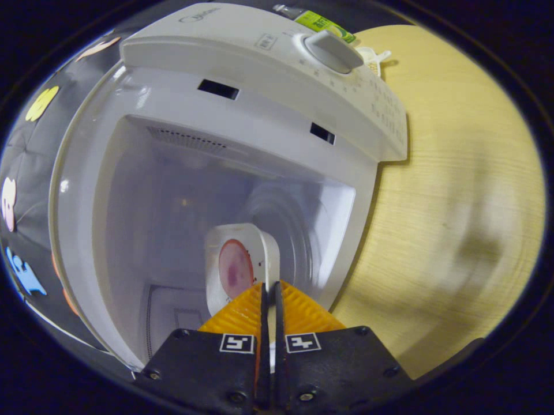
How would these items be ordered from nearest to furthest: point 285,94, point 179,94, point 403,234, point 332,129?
point 179,94 → point 285,94 → point 332,129 → point 403,234

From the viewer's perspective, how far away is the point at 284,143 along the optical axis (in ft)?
0.361

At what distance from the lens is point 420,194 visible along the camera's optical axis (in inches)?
5.38

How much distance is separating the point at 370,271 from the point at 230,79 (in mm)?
222

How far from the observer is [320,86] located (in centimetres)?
8.1

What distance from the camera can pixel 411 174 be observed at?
0.147 meters

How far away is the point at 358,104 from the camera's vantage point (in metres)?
0.093

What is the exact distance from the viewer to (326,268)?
6.77 inches

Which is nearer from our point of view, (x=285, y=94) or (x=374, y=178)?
(x=285, y=94)

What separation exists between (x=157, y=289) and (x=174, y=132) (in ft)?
1.279

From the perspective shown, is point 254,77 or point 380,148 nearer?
point 254,77

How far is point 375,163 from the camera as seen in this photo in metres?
0.165

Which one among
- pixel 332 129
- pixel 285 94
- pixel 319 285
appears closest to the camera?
pixel 285 94

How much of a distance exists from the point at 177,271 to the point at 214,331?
0.355m

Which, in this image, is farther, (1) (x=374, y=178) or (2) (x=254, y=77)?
(1) (x=374, y=178)

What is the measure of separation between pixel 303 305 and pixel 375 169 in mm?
156

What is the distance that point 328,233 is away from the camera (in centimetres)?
18.0

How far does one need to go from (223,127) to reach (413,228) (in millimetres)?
179

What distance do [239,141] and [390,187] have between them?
160 mm

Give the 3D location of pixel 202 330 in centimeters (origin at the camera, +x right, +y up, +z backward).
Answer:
(-3.4, -6.7, -6.4)

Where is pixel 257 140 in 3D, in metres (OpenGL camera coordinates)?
(-0.010, 0.043, -0.098)

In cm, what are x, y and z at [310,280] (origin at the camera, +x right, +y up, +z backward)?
(3.8, -9.1, -18.6)

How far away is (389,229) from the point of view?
16.1 centimetres
